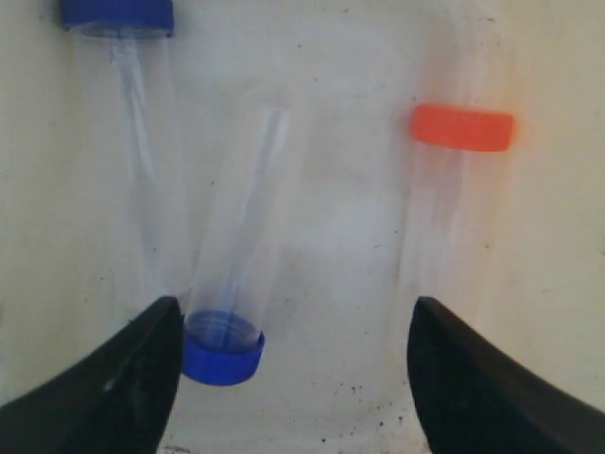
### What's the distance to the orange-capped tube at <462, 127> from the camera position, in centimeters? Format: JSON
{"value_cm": 16.4}

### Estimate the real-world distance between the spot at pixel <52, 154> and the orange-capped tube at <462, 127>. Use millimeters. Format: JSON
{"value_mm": 142}

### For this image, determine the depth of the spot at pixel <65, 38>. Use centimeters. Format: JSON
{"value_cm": 15.7}

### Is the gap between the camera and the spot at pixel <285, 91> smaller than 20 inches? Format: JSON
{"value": true}

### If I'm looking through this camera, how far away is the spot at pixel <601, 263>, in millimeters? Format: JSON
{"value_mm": 203}

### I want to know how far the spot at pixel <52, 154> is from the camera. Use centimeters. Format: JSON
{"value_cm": 16.0}

